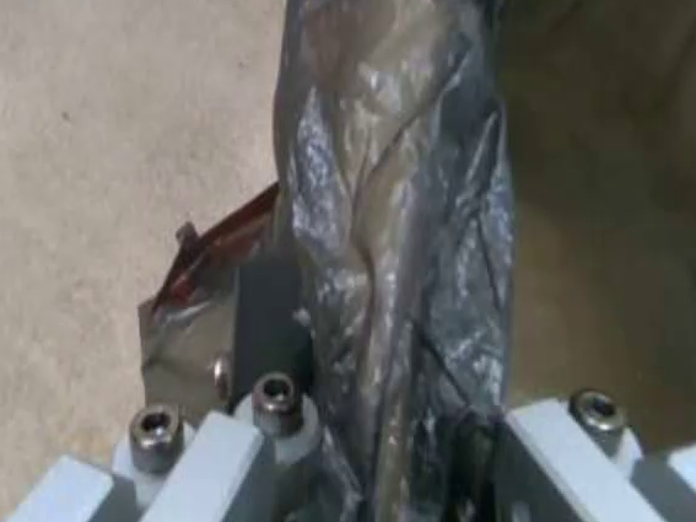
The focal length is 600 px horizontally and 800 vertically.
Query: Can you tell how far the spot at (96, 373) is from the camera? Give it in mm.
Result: 381 millimeters
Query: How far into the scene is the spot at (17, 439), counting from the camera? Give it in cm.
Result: 34 centimeters
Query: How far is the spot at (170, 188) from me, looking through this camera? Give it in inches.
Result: 18 inches
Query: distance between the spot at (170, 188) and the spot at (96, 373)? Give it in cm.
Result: 13 centimeters
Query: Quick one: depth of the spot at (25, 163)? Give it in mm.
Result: 406 millimeters
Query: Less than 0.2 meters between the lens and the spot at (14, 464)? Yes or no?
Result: no
